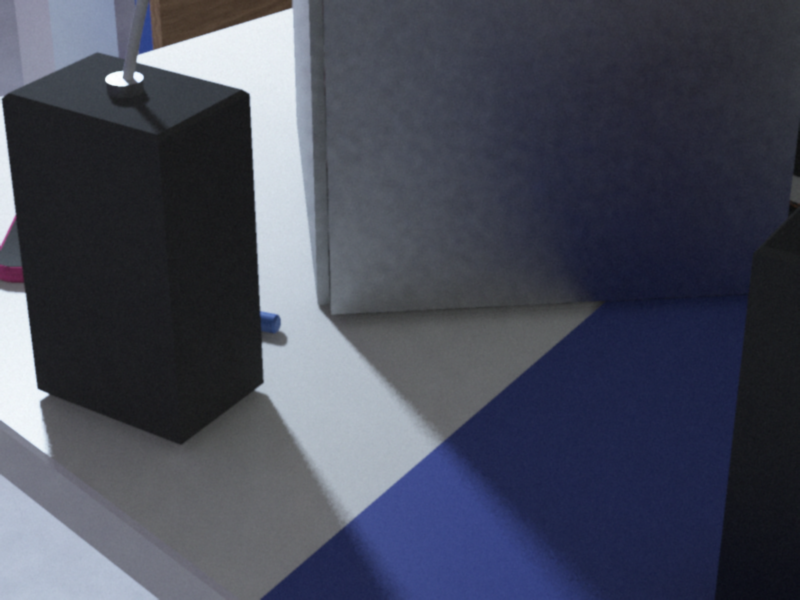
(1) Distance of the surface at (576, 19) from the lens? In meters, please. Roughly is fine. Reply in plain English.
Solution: About 0.69 metres.
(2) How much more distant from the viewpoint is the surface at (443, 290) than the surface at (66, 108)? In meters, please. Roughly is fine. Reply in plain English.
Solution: About 0.13 metres further away.
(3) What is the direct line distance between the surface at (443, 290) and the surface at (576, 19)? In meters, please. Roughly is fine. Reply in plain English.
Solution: Roughly 0.13 metres.
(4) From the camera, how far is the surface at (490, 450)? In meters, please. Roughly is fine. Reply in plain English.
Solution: The camera is 0.66 metres from the surface at (490, 450).
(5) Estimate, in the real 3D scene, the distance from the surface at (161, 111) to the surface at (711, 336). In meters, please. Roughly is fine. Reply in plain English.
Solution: Approximately 0.26 metres.
